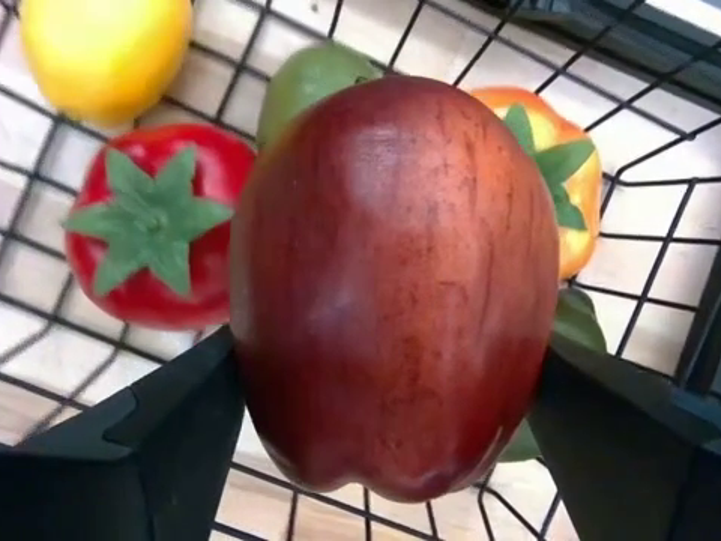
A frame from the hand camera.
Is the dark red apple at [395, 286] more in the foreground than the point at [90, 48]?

yes

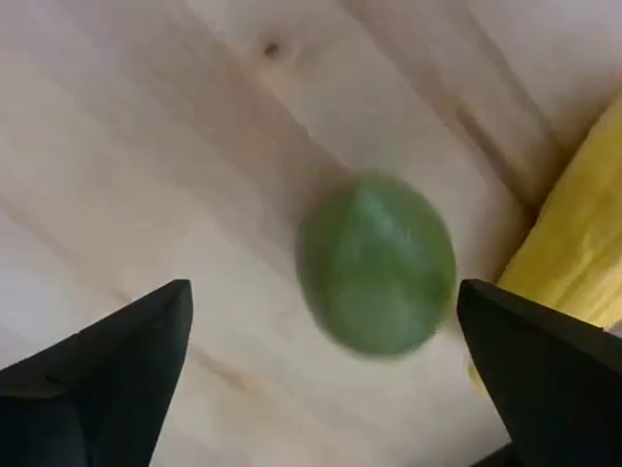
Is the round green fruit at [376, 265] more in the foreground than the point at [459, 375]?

yes

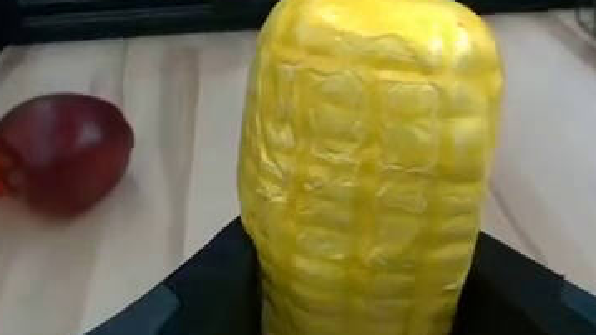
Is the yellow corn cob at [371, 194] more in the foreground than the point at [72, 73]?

yes

